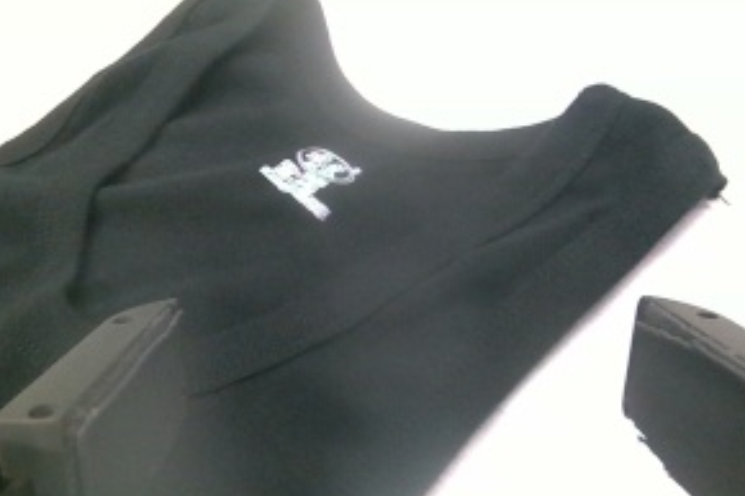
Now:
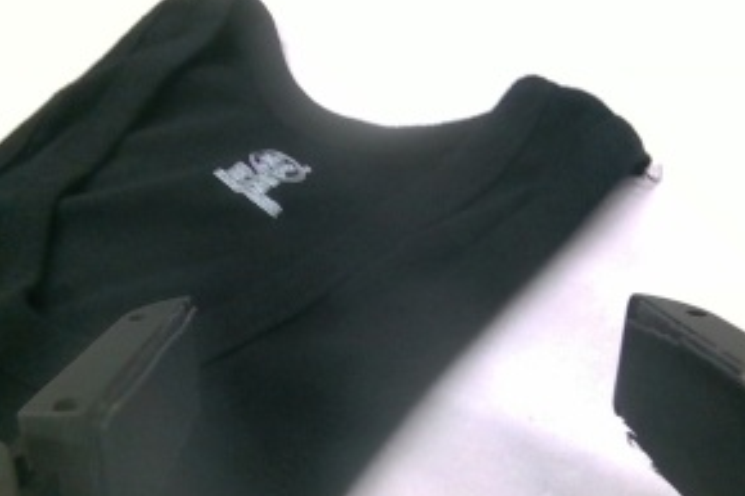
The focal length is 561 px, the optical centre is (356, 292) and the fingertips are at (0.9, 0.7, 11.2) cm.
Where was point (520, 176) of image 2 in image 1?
[585, 192]
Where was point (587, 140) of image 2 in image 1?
[659, 157]
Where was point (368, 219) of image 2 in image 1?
[423, 229]
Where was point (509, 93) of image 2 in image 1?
[577, 102]
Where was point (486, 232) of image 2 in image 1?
[550, 251]
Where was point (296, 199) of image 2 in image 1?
[346, 202]
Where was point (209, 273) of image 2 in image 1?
[253, 277]
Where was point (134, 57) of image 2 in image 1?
[177, 41]
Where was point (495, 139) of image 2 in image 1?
[560, 150]
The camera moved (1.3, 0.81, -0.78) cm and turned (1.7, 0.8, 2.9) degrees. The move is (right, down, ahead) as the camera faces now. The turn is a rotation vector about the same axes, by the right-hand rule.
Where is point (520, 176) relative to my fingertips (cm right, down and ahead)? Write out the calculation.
Match in image 1: (585, 192)
Lens distortion: small
With the camera's turn undone = (585, 192) rotated by (-1.7, -0.8, -2.9) degrees = (570, 198)
Shift in x = 570 - 520 = 50 px
Pixels from centre = 570 - 356 = 214 px
Depth = (focal length * move right - pixels from centre * move ahead) / shift = (561 * 1.3 - 214 * (-0.78)) / 50 = (729.3 - (-166.92)) / 50 = 896.22 / 50 = 17.9 cm
Right of the camera = (x - centre x) * depth / focal length = (520 - 356) * 17.9 / 561 = 5.2 cm
Down from the camera = (y - centre y) * depth / focal length = (176 - 292) * 17.9 / 561 = -3.7 cm
Offset = (right, down, depth) - fingertips = (5.2, -3.7, 17.9) - (0.9, 0.7, 11.2) = (4.3, -4.4, 6.7) cm
Is that point where the fingertips would close? no
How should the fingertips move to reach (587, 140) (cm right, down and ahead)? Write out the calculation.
Match in image 1: (659, 157)
Lens distortion: small
With the camera's turn undone = (659, 157) rotated by (-1.7, -0.8, -2.9) degrees = (640, 161)
Shift in x = 640 - 587 = 53 px
Pixels from centre = 640 - 356 = 284 px
Depth = (focal length * move right - pixels from centre * move ahead) / shift = (561 * 1.3 - 284 * (-0.78)) / 53 = (729.3 - (-221.52)) / 53 = 950.82 / 53 = 17.9 cm
Right of the camera = (x - centre x) * depth / focal length = (587 - 356) * 17.9 / 561 = 7.4 cm
Down from the camera = (y - centre y) * depth / focal length = (140 - 292) * 17.9 / 561 = -4.8 cm
Offset = (right, down, depth) - fingertips = (7.4, -4.8, 17.9) - (0.9, 0.7, 11.2) = (6.5, -5.5, 6.7) cm
Is that point where the fingertips would close? no
